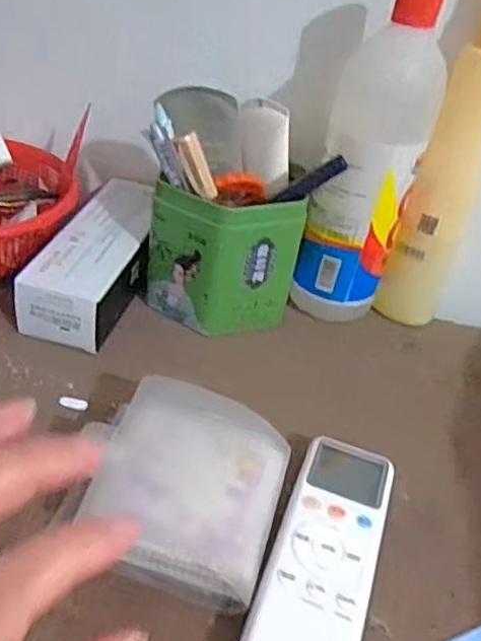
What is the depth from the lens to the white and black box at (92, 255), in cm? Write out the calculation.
Opposite edges: (143, 184), (39, 339)
Real size across the line of sight: about 13.0 cm
Size in the image = sqrt((143 - 39)^2 + (339 - 184)^2) = 187 px
Focal length: about 640 px
Distance from the camera = focal length * real size / size in the image = 640 * 13.0 / 187 = 44.5 cm
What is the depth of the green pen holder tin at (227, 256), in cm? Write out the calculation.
Opposite edges: (148, 254), (298, 254)
Real size across the line of sight: about 9.8 cm
Size in the image = 298 - 148 = 150 px
Distance from the camera = focal length * real size / size in the image = 640 * 9.8 / 150 = 41.8 cm
